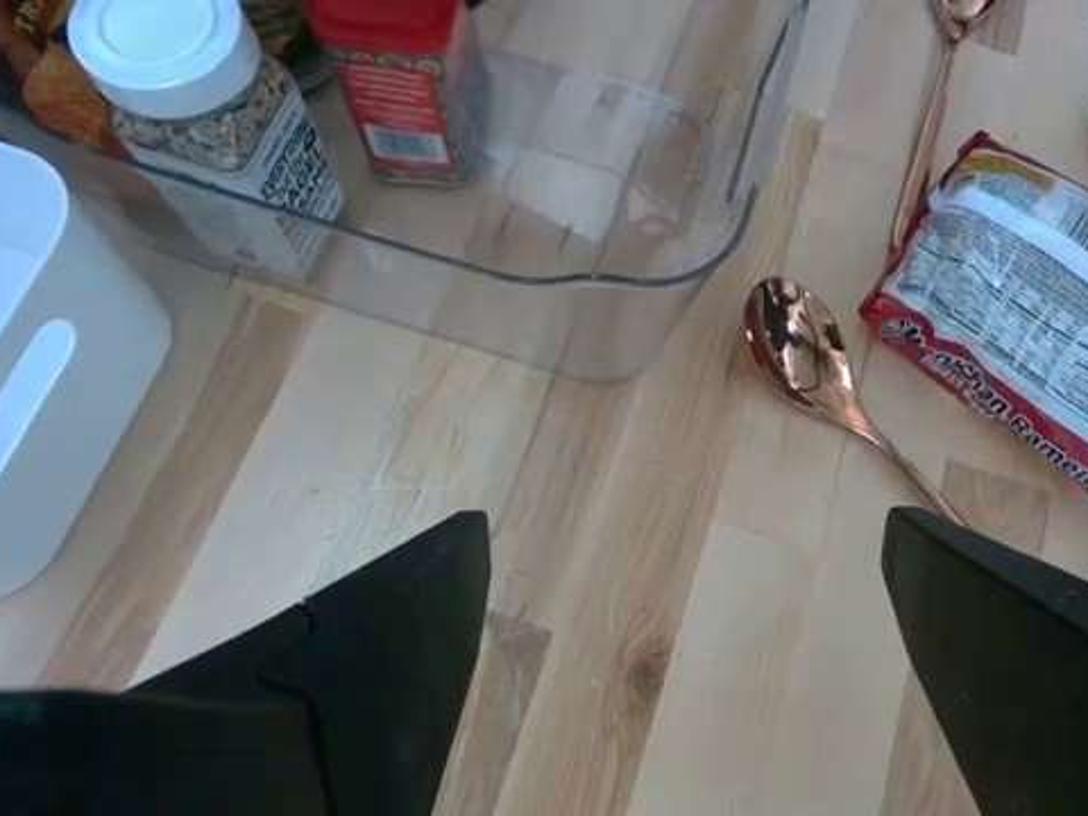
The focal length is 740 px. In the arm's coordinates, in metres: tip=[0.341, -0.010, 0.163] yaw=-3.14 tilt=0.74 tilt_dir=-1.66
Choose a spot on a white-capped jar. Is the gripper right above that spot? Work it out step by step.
White-capped jar: pixel (189, 103)
Going straight down, the gripper lands at: (621, 642)
Gap right in the picture ~ -0.129 m
Gap up in the picture ~ 0.131 m
Picture right, in the arm's axes = (cos(yaw), sin(yaw)) = (cos(-3.14), sin(-3.14)) = (-1.000, -0.002)
Picture up, in the arm's axes = (-sin(yaw), cos(yaw)) = (0.002, -1.000)
Move = gap right * picture right + gap up * picture up = -0.129 * (-1.000, -0.002) + 0.131 * (0.002, -1.000) = (0.129, -0.131) m
New position = tip + move = (0.341, -0.010) + (0.129, -0.131) = (0.470, -0.141) m
Distance to move = sqrt(0.129**2 + (-0.131)**2) = 0.184 m
Lined up (within 0.02 m)? 0.184 >= 0.02, so no
